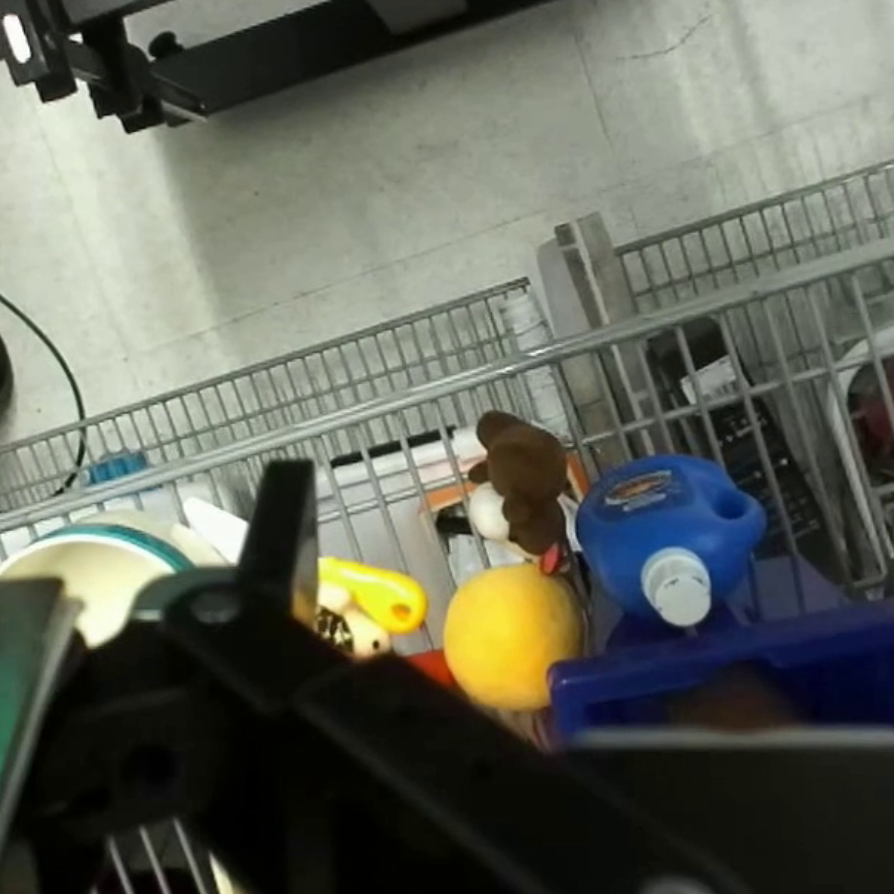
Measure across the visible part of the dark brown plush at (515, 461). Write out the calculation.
Physical span ≈ 6.6 cm
Opposite edges: (484, 416), (565, 533)
Apparent span = √((565 - 484)² + (533 - 416)²) = 142 px
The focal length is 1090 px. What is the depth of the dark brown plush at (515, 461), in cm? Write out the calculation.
Depth = focal length · physical span / apparent span = 1090 · 6.6 / 142 = 50.7 cm
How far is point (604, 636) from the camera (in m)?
0.478
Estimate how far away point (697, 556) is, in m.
0.410
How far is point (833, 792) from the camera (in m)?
0.090
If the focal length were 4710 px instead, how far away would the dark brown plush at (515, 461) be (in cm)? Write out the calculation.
Depth = focal length · physical span / apparent span = 4710 · 6.6 / 142 = 218.9 cm
